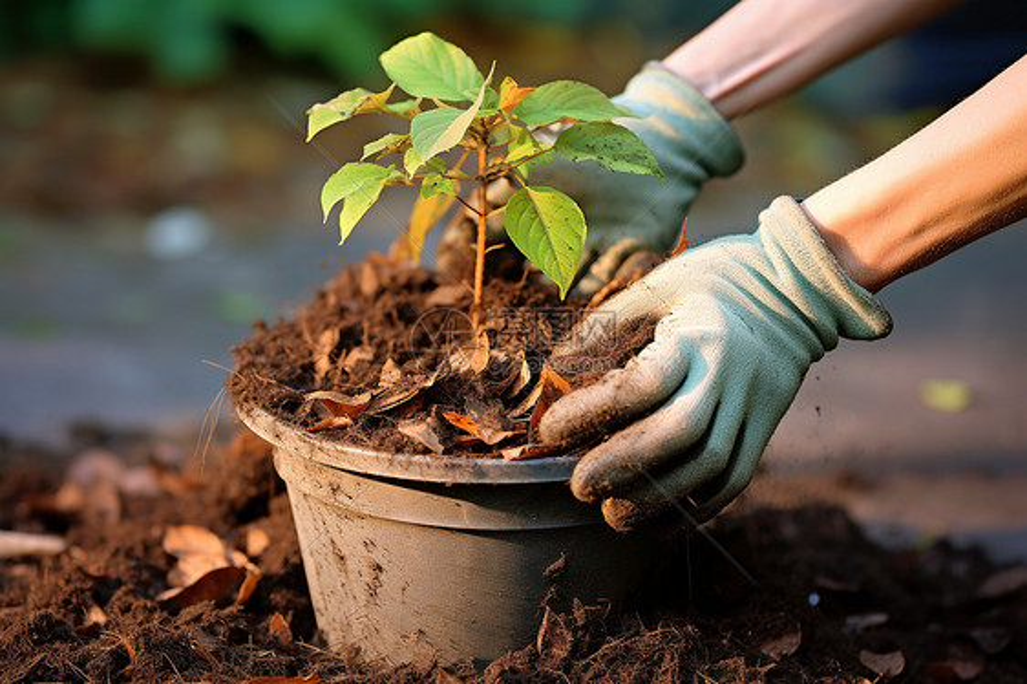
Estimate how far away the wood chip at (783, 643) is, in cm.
134.6
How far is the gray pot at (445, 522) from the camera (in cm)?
129.6
